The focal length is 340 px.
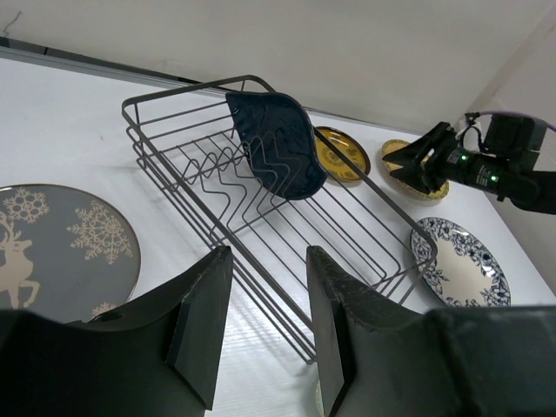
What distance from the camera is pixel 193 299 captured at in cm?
8.6

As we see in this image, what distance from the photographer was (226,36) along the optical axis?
641mm

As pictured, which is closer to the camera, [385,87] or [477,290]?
[477,290]

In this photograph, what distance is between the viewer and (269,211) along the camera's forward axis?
543 mm

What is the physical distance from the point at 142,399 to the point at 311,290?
0.08 meters

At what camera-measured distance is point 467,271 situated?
0.63 meters

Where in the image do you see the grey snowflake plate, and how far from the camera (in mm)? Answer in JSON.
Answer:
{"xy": [61, 248], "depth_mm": 386}

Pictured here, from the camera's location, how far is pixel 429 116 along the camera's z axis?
93.6cm

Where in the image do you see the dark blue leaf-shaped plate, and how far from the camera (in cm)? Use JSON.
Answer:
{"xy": [277, 144], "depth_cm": 52.1}

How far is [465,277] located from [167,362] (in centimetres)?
66.9

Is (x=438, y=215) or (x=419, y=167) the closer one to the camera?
(x=419, y=167)

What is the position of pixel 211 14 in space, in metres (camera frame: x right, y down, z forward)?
(-0.117, -0.343, 0.603)

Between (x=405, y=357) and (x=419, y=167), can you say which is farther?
(x=419, y=167)

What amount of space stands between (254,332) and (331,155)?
1.345 ft

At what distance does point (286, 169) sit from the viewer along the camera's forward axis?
1.725 ft

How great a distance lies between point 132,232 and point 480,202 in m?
0.79

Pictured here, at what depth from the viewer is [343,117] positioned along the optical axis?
2.842 feet

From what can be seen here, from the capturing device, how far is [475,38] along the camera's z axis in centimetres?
77.3

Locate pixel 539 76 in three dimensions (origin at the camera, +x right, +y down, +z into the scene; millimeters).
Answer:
(619, -314, 799)
